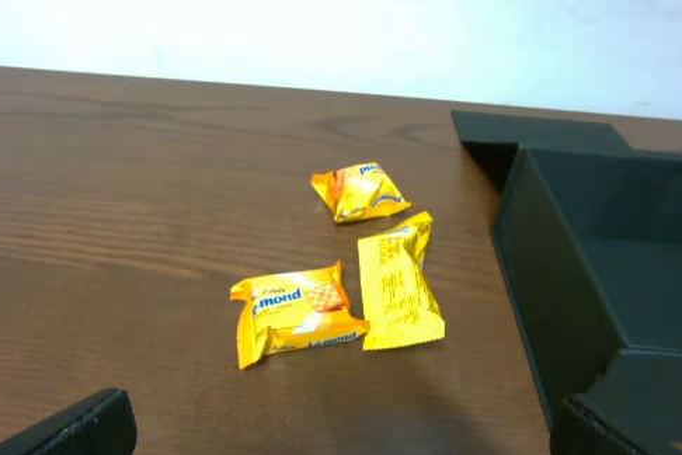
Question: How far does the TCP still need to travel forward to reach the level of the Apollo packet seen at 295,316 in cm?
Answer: Looks like 15.9 centimetres.

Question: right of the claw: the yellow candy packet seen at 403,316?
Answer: yes

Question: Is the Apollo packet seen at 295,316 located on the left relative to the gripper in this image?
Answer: yes

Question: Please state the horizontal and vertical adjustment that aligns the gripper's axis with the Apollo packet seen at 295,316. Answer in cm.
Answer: The sideways and vertical offset from the gripper's axis to the Apollo packet seen at 295,316 is 2.6 centimetres to the left and 8.2 centimetres down.

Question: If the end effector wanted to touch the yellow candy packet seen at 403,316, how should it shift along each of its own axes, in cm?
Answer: The gripper should go 3.9 centimetres to the right, 8.5 centimetres down and 16.3 centimetres forward.

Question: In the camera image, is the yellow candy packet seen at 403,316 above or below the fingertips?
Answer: In the camera image, the yellow candy packet seen at 403,316 is above the fingertips.

